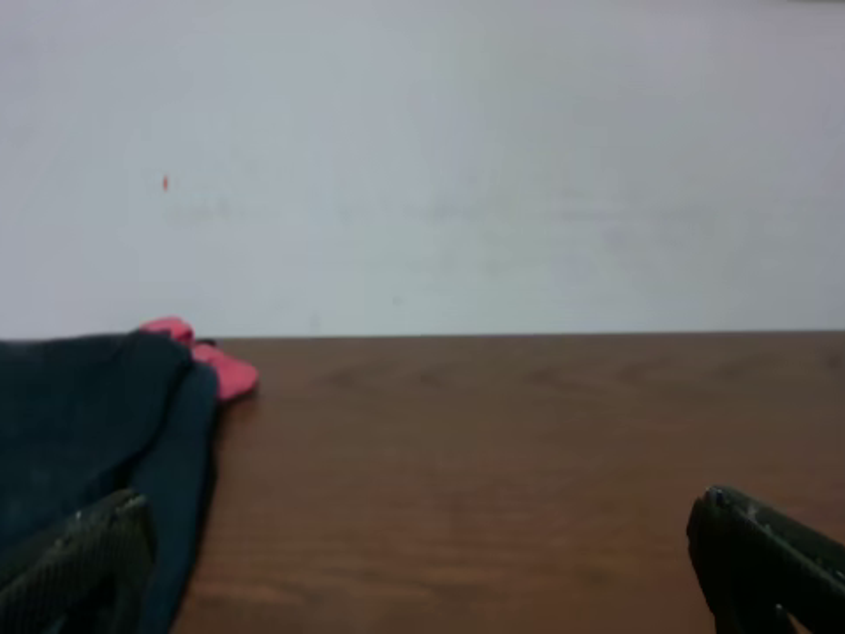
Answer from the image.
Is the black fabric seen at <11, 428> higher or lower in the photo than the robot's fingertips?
higher
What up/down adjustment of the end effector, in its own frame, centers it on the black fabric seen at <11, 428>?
down by 6.3 in
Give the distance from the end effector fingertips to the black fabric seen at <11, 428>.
about 15.6 in
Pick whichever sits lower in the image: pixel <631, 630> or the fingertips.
pixel <631, 630>
